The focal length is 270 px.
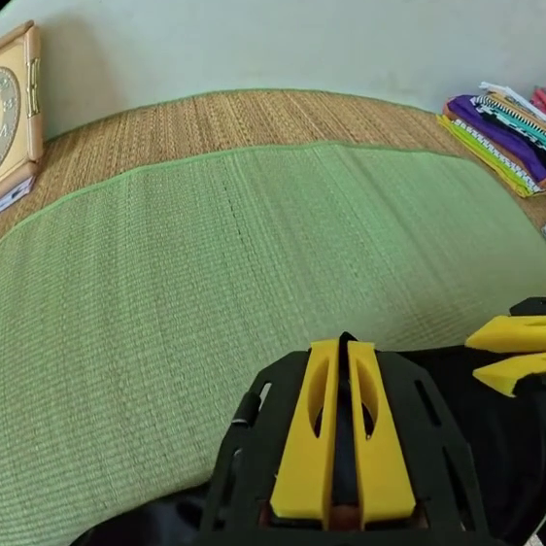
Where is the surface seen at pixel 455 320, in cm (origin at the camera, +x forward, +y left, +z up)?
(36.1, -28.2, -6.1)

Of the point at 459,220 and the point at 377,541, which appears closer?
the point at 377,541

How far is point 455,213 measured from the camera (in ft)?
1.722

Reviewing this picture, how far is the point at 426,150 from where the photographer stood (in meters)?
0.694

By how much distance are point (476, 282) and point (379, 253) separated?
20.3 cm

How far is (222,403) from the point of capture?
28.0cm

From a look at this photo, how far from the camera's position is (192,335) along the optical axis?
0.326m

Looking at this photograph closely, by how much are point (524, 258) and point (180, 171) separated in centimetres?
77.1

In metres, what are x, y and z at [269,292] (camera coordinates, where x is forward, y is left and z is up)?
(0.364, 0.005, -0.025)

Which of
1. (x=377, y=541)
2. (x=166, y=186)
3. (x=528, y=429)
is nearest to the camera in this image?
(x=377, y=541)

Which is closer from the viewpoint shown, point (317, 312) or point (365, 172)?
point (317, 312)

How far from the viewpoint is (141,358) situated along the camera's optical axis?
30.6cm

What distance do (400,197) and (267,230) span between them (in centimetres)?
28.9

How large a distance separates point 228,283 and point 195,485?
0.246 metres

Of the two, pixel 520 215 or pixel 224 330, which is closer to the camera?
pixel 224 330

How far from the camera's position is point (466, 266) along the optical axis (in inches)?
17.06

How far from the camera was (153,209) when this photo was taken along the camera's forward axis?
44.3 centimetres

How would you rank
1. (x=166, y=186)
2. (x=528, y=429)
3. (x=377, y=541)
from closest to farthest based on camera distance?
1. (x=377, y=541)
2. (x=528, y=429)
3. (x=166, y=186)

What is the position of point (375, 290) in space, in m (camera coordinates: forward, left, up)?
(0.380, -0.147, -0.021)

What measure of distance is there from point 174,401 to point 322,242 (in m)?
0.299

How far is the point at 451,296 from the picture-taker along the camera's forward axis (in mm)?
387

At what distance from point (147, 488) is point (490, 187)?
1.008 meters

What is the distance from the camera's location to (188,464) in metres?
0.239
